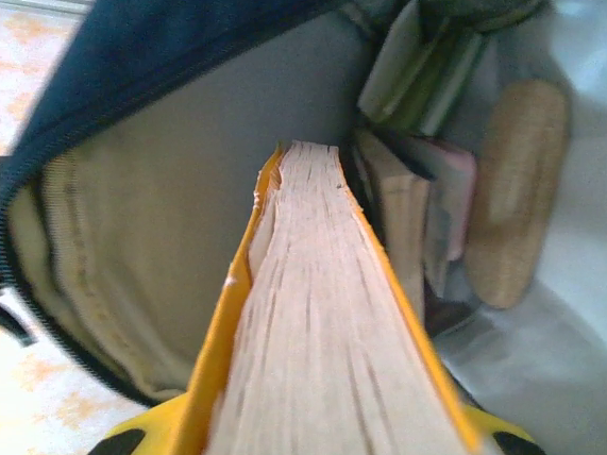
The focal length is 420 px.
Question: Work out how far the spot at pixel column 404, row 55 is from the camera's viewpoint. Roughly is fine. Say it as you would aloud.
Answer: fourteen inches

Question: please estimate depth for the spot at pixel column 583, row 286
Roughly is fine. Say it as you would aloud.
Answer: twelve inches

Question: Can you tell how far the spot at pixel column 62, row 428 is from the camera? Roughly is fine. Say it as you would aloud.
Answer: twenty-three inches

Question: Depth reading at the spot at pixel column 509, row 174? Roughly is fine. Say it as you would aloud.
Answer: fourteen inches

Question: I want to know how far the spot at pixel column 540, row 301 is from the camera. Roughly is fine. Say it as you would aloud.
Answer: fourteen inches

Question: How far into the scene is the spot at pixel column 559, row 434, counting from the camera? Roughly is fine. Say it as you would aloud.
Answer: thirteen inches

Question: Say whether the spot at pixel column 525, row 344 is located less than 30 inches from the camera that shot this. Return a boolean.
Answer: true

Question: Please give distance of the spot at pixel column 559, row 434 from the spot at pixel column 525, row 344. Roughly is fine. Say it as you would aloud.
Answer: three inches

